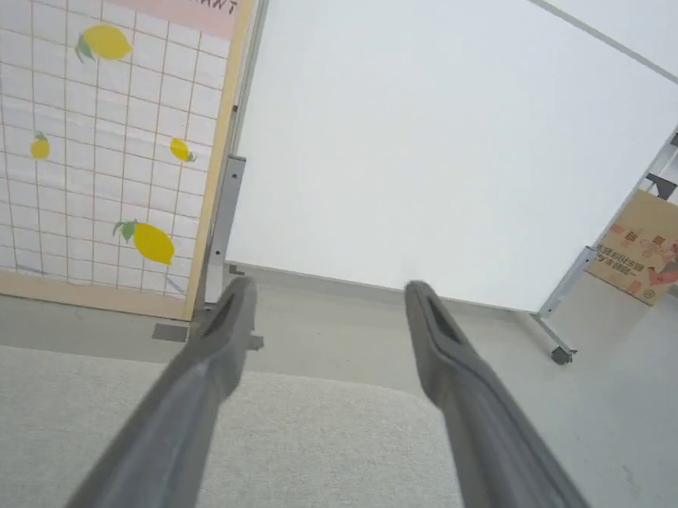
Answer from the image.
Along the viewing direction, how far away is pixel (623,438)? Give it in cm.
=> 96.0
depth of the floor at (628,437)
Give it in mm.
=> 968
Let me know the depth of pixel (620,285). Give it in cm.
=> 185.2
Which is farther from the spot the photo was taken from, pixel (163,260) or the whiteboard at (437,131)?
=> whiteboard at (437,131)
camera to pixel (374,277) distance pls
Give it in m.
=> 1.050
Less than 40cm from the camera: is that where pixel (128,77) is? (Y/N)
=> N
